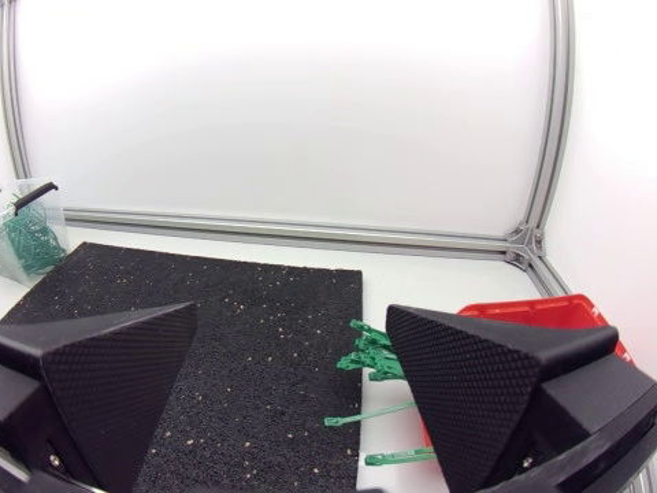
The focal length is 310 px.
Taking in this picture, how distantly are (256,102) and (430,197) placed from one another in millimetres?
373

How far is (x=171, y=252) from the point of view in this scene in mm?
554

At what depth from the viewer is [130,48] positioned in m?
0.439

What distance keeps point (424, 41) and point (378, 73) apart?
105 millimetres

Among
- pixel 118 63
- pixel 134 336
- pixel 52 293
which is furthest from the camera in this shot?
pixel 118 63

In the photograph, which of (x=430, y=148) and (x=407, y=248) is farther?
(x=407, y=248)

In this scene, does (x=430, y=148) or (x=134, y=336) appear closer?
(x=134, y=336)

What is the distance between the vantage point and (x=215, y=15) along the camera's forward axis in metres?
0.416

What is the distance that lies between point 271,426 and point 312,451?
50mm

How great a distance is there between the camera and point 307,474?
0.234 meters

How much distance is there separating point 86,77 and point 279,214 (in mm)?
563

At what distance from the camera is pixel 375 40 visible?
43.7 centimetres

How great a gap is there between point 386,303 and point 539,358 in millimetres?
437

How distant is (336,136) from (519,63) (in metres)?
0.389

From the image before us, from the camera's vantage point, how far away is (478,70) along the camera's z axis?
44.4cm

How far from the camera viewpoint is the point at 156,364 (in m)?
0.071

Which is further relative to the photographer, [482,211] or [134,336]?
[482,211]

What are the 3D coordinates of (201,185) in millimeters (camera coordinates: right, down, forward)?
(-261, -126, 598)

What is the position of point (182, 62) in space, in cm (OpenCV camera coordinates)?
(-26.6, -34.6, 46.3)

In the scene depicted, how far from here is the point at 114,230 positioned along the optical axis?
61.4cm

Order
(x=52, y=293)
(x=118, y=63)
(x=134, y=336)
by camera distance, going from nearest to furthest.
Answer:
(x=134, y=336)
(x=52, y=293)
(x=118, y=63)

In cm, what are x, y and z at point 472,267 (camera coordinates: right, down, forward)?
(28.2, 4.3, 56.0)

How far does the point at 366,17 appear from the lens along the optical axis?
0.415 m
